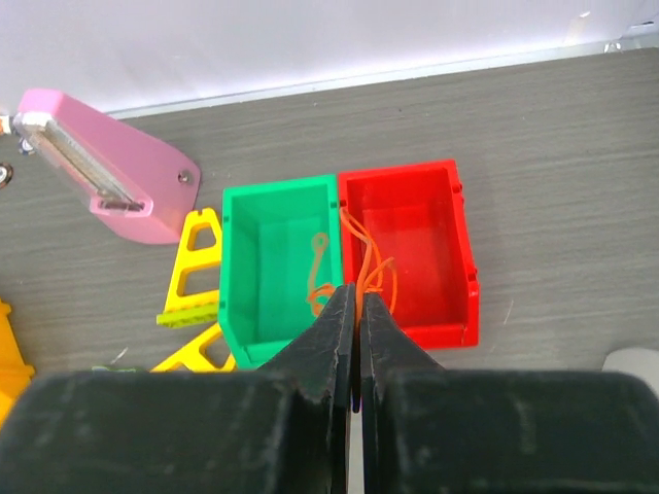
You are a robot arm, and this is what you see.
the spot at (527, 404) depth estimate:
32 mm
measured depth of the spot at (605, 463):
29 mm
true distance the spot at (605, 463) to the spot at (640, 276):
507 mm
